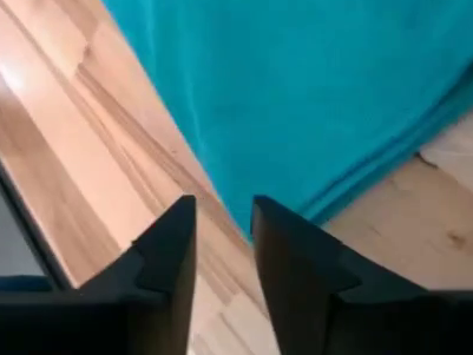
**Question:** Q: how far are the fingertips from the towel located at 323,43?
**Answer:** 3.1 inches.

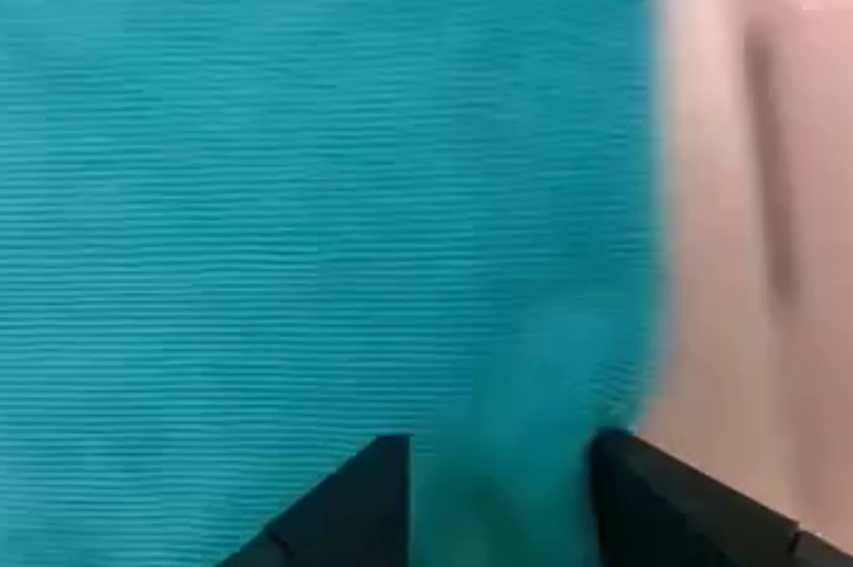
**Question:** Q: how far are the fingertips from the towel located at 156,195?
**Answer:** 2.6 inches.

